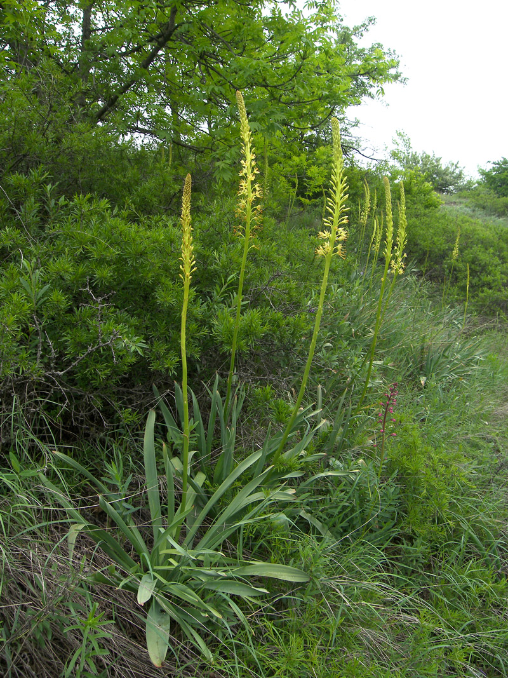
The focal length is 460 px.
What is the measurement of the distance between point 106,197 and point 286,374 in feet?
8.24

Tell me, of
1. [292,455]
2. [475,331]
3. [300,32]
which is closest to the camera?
[292,455]

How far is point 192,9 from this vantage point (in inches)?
203

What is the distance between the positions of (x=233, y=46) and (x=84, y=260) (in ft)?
11.3

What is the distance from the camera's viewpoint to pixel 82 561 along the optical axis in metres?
2.07

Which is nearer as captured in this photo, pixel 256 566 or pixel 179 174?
pixel 256 566

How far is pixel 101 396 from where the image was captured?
2951mm

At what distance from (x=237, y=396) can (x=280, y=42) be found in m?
4.14

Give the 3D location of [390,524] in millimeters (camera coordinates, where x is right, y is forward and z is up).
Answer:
(832, 2771, -1127)

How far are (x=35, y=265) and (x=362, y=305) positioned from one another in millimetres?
3492

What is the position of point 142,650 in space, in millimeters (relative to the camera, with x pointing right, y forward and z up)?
(-482, 1973, -1349)

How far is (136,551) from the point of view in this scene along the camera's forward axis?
2410mm

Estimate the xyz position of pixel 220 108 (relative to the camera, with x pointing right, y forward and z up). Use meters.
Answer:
(-0.38, 5.08, 2.56)

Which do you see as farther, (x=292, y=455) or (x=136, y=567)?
(x=292, y=455)

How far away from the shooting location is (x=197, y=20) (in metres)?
4.70

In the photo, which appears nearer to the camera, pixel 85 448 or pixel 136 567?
pixel 136 567

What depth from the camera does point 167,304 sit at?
115 inches

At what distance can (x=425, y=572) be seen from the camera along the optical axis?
2.59 metres

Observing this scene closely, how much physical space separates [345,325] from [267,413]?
150cm

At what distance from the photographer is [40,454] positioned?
273 centimetres

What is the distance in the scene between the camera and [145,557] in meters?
2.06

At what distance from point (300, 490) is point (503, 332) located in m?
6.49

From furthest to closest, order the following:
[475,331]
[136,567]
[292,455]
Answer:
1. [475,331]
2. [292,455]
3. [136,567]
